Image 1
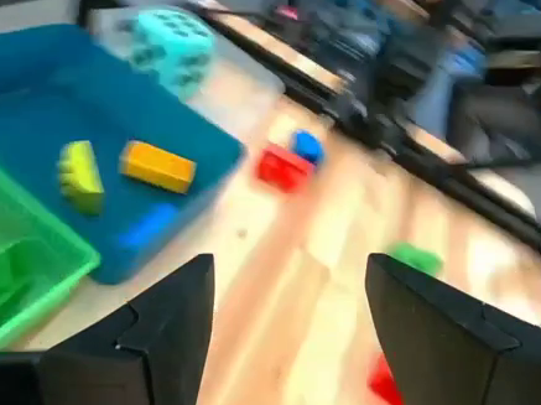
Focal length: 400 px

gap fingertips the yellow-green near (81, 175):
289 mm
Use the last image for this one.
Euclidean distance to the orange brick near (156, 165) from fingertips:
318 mm
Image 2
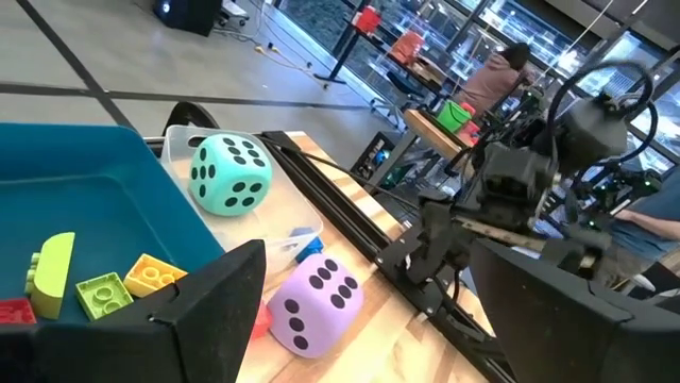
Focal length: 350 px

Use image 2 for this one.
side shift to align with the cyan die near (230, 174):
left 146 mm
